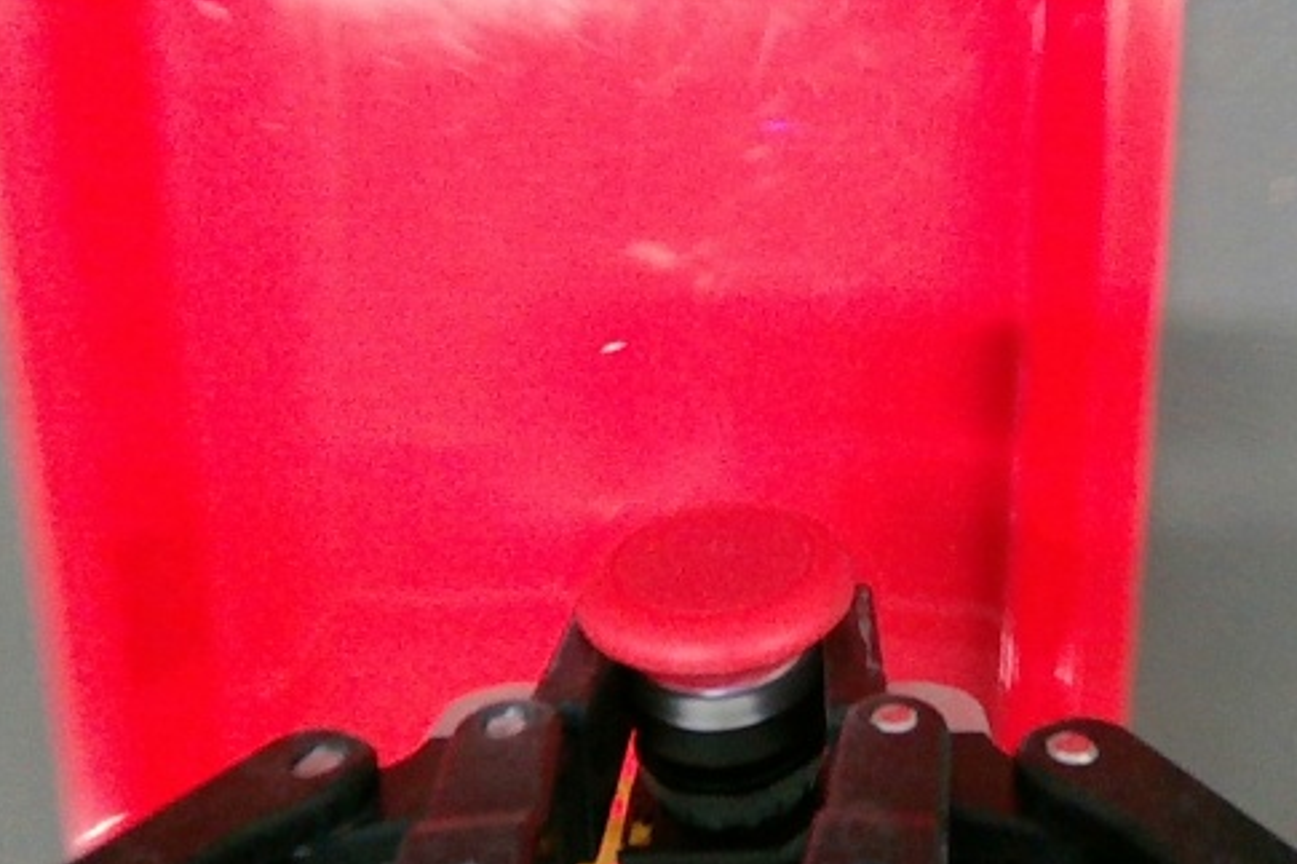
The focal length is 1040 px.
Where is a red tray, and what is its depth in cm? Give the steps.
Location: (485, 185)
Edges: (4, 332), (1163, 201)
Apparent size = √((1163 - 4)² + (332 - 201)²) = 1166 px
Actual size ≈ 27.0 cm
Distance = focal length · actual size / apparent size = 1040 · 27.0 / 1166 = 24.1 cm
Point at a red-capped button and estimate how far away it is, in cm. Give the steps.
Location: (712, 595)
Edges: (602, 650), (831, 535)
Apparent size = √((831 - 602)² + (650 - 535)²) = 256 px
Actual size ≈ 3.8 cm
Distance = focal length · actual size / apparent size = 1040 · 3.8 / 256 = 15.4 cm
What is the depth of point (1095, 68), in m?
0.23
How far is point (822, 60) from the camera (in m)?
0.25
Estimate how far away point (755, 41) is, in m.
0.25
